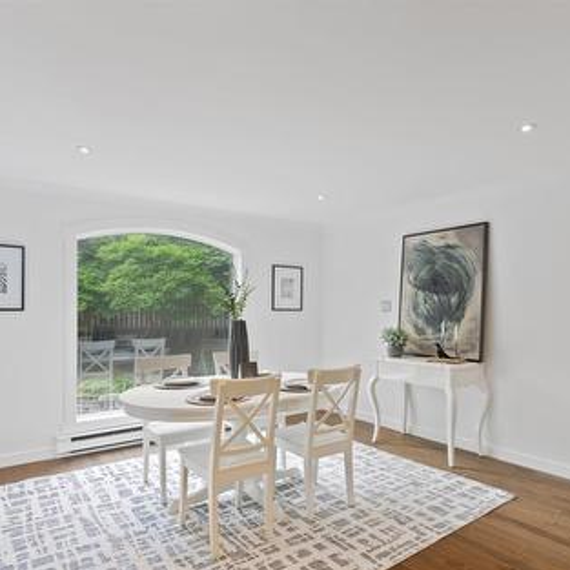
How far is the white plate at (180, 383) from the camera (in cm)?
329.2
